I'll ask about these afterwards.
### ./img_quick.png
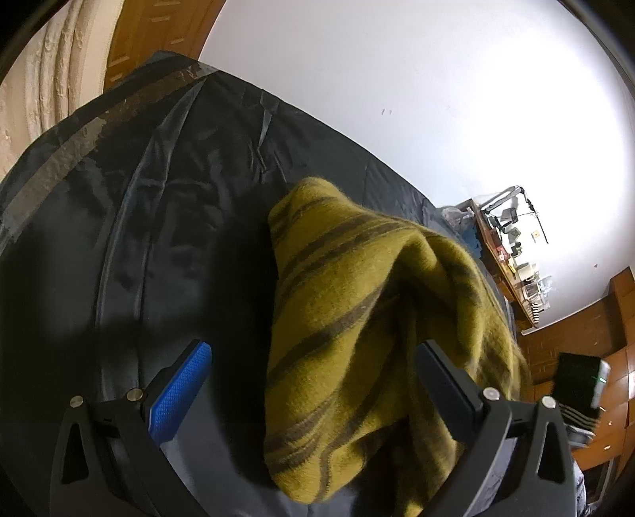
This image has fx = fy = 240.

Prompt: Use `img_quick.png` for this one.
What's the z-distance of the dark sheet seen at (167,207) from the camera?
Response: 0.170m.

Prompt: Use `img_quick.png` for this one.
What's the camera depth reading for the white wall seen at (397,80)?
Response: 0.960m.

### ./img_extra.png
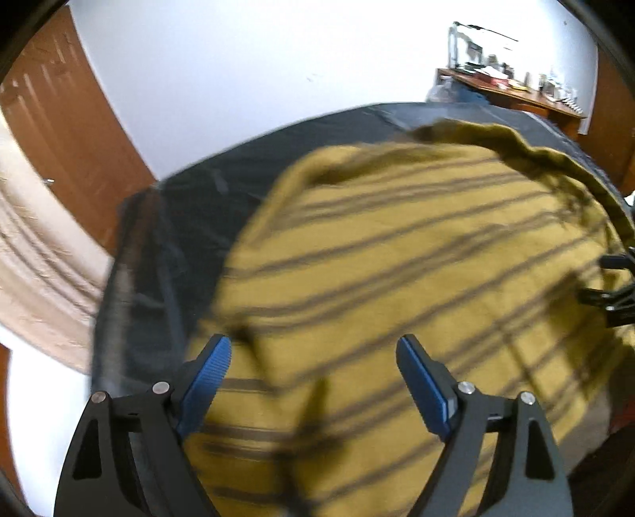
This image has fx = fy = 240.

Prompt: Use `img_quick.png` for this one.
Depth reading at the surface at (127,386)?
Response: 0.100m.

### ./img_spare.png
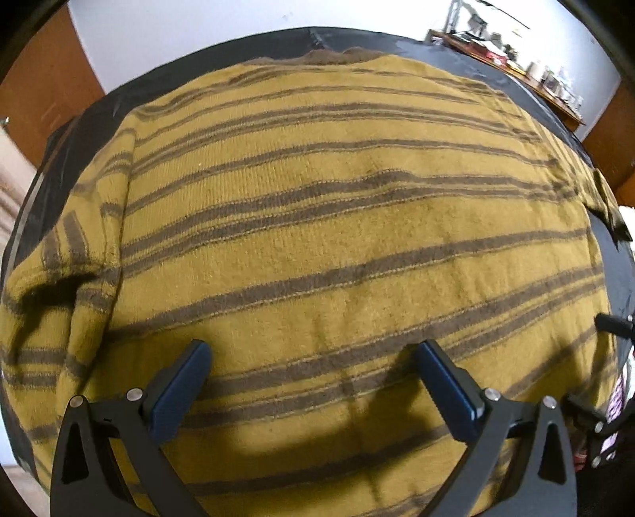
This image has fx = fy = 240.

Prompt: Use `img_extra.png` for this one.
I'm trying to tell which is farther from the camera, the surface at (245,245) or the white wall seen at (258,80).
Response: The white wall seen at (258,80).

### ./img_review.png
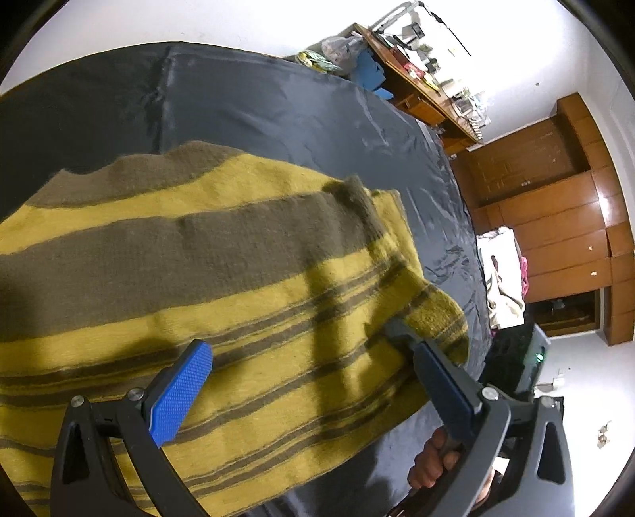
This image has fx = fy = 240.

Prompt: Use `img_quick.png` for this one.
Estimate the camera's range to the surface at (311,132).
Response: 0.318m.

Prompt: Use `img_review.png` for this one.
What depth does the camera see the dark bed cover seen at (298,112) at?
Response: 0.253m.

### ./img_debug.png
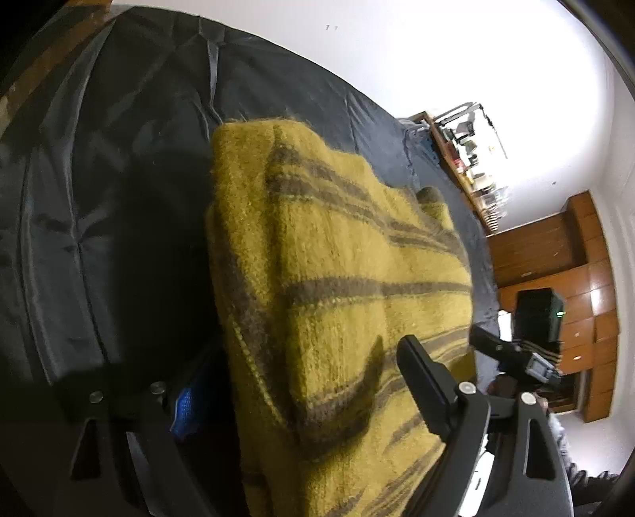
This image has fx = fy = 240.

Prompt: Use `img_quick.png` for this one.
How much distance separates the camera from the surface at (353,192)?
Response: 0.308m.

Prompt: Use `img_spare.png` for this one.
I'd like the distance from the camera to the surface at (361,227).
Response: 0.129m.

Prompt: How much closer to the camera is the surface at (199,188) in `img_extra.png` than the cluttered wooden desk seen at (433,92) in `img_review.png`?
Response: 0.856m.

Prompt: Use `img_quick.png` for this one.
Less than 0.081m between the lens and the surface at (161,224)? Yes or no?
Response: No.

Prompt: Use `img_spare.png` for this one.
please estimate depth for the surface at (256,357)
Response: 0.106m.

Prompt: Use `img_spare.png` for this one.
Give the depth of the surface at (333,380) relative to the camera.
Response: 0.103m.

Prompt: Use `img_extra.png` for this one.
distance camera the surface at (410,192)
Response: 0.238m.

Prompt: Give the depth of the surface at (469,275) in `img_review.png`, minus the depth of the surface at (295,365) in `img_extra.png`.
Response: 0.283m.

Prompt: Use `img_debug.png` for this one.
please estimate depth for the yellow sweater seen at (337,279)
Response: 0.089m.

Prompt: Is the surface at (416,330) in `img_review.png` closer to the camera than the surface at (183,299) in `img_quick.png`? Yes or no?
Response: No.

